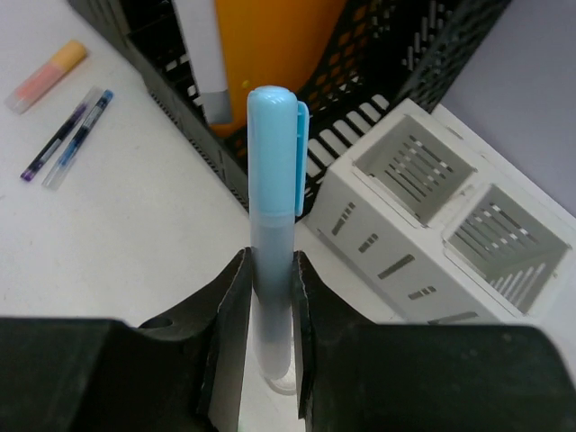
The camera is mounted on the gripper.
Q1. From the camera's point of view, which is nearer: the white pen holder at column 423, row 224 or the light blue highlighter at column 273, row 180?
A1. The light blue highlighter.

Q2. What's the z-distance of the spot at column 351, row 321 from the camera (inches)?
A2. 3.1 in.

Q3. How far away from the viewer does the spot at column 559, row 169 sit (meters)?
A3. 0.414 m.

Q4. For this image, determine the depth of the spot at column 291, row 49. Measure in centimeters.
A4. 31.9 cm.

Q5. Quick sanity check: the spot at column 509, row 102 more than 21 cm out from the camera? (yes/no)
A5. Yes.

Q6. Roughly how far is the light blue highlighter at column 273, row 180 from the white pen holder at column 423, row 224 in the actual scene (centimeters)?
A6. 18.5 cm.

